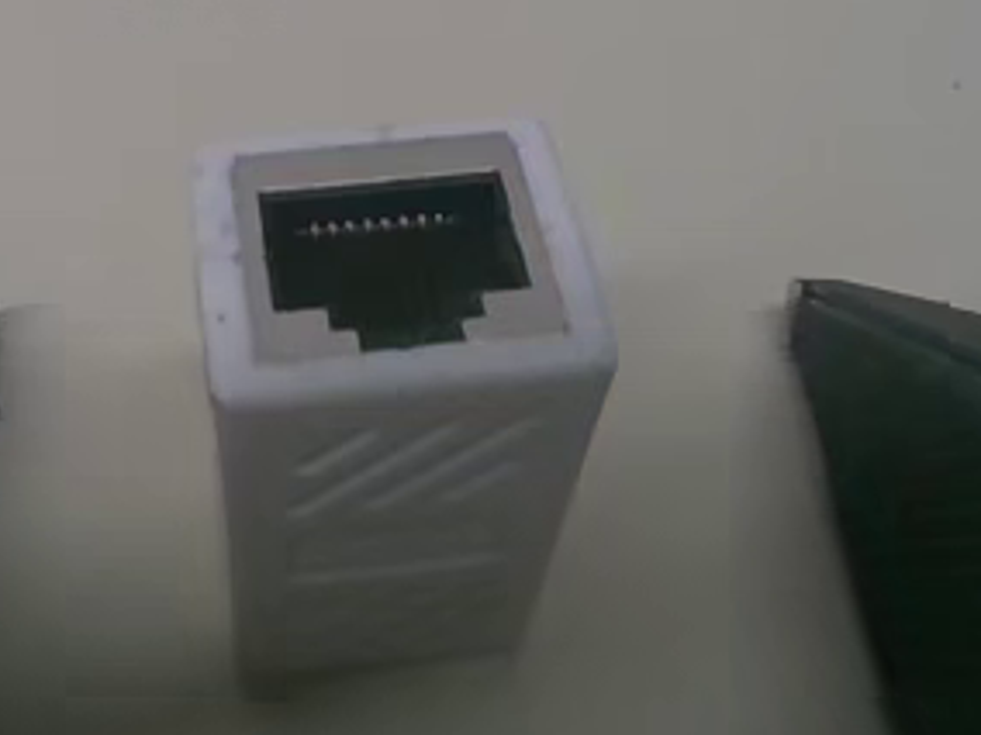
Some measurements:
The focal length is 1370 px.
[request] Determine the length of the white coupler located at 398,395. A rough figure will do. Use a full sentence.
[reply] Lengthwise, the white coupler located at 398,395 comes in at around 4 cm.
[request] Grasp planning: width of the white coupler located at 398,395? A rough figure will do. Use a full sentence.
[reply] The breadth of the white coupler located at 398,395 is about 2 cm.
